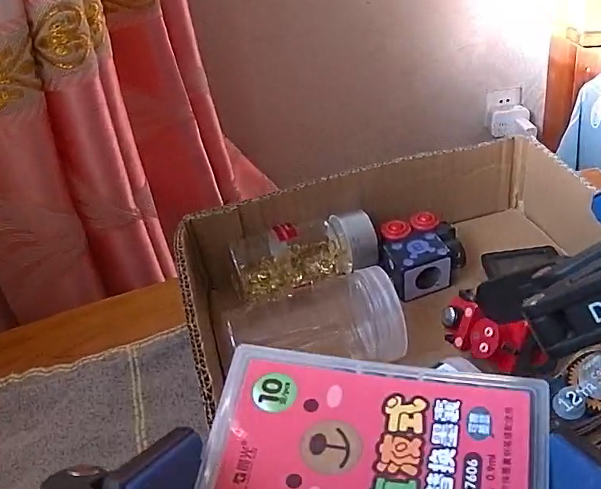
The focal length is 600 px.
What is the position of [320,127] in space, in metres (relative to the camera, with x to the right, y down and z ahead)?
(0.035, -0.224, 1.136)

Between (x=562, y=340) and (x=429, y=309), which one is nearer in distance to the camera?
(x=562, y=340)

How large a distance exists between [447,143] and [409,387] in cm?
115.0

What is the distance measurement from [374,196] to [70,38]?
10.19 inches

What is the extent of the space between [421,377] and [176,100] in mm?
574

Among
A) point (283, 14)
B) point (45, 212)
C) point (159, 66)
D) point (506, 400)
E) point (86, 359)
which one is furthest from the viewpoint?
point (283, 14)

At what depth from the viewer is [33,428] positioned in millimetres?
338

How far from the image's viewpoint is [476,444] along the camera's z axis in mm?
139

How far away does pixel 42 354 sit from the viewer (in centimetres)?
39.8

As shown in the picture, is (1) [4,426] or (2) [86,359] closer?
(1) [4,426]

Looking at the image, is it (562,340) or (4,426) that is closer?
(562,340)

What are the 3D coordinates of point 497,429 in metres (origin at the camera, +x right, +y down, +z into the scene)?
(0.049, 0.047, 0.141)

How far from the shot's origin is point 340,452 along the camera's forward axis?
0.14 metres

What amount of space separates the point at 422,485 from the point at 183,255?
0.779 feet

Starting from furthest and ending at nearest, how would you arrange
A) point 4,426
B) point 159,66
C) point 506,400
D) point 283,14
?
point 283,14
point 159,66
point 4,426
point 506,400

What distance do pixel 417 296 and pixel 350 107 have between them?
814 millimetres

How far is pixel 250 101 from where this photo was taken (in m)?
1.07

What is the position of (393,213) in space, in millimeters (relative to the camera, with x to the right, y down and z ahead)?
(65, -22, 417)

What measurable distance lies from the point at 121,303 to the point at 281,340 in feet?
0.47

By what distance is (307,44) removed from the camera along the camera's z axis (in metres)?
1.04

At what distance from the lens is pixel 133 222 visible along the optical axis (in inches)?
20.28

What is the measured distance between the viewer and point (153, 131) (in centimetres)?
67.0

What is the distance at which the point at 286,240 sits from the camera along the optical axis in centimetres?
37.0
